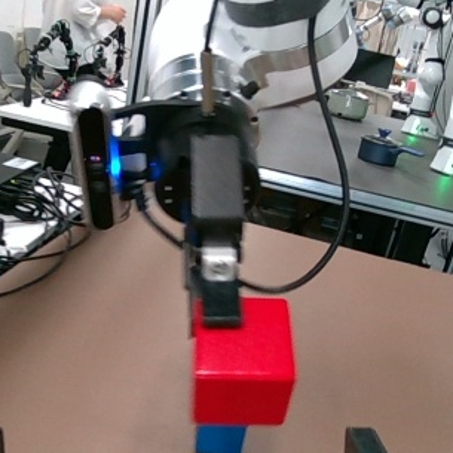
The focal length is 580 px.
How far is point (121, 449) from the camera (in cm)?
59.1
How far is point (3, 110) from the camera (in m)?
2.095
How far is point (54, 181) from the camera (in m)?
1.269
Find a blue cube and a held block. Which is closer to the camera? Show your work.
Blue cube: pixel (222, 440), depth: about 59.9 cm
Held block: pixel (241, 360), depth: about 37.7 cm
Compare the depths: 37.7 < 59.9
Closer to the camera: held block
